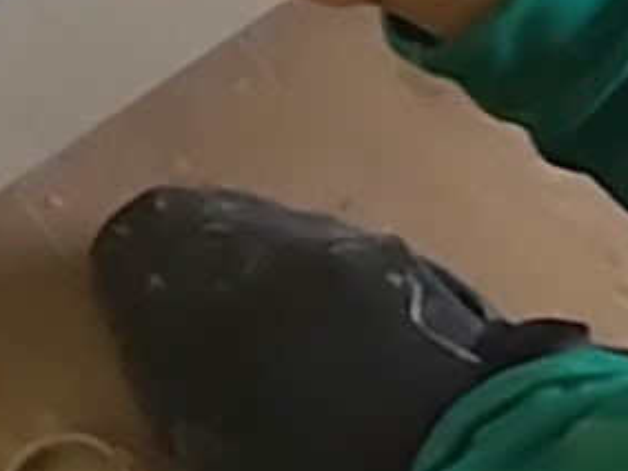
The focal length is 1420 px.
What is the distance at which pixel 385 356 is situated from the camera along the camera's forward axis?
0.735 m

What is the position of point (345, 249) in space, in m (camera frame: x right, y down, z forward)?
(0.016, 0.007, 0.777)

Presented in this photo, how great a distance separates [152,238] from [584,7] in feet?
1.797

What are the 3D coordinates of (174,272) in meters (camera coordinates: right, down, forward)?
(-0.085, 0.022, 0.862)

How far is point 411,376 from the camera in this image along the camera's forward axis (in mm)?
729

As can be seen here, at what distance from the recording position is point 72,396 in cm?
98.1

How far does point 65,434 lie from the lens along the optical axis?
38.05 inches

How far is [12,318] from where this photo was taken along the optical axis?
994 mm

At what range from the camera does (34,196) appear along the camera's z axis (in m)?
1.045

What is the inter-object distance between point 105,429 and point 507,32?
0.641 meters

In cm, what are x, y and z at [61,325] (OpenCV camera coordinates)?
(-17.9, 6.4, 99.9)

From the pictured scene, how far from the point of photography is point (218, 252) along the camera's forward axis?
84.6 cm

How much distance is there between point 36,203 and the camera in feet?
3.410

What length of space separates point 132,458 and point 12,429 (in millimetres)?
85

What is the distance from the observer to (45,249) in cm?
101.5
